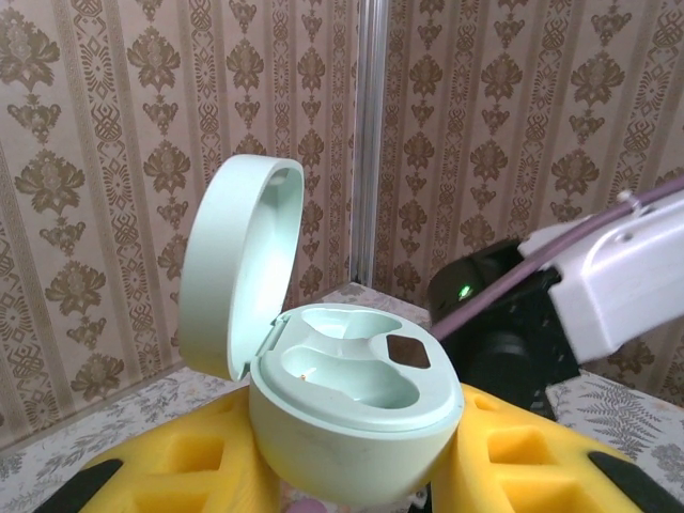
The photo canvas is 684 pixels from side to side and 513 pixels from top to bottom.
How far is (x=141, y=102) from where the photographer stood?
0.526m

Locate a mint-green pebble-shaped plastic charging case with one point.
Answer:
(358,390)

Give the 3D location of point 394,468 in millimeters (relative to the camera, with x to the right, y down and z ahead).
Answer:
(7, 32, 62)

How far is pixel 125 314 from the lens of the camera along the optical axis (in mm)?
584

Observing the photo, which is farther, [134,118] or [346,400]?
[134,118]

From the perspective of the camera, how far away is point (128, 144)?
0.529 metres

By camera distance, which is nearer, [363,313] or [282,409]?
[282,409]

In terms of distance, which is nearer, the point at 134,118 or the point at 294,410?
the point at 294,410

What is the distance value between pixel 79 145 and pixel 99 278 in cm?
17.0

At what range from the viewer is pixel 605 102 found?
59.9cm

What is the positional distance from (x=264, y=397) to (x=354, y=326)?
0.144 ft

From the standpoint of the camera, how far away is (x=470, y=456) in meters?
0.060

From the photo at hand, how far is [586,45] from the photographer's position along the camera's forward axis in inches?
23.44

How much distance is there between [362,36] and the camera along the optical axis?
79.4cm

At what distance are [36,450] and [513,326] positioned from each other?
1.836 ft

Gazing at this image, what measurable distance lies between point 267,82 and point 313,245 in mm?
324

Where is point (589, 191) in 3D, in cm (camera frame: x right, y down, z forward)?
(37.8, -10.1, 64.1)

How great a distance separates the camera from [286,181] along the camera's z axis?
9.2 centimetres
